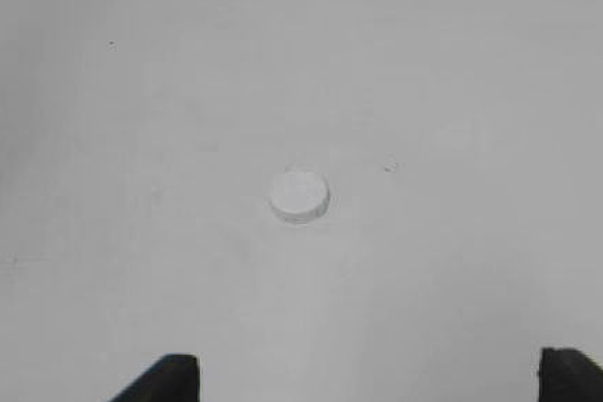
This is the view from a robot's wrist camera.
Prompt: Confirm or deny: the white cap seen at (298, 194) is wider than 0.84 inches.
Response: yes

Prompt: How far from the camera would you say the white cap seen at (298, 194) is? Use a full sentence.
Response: From the viewpoint of this photo, the white cap seen at (298, 194) is 456 millimetres away.

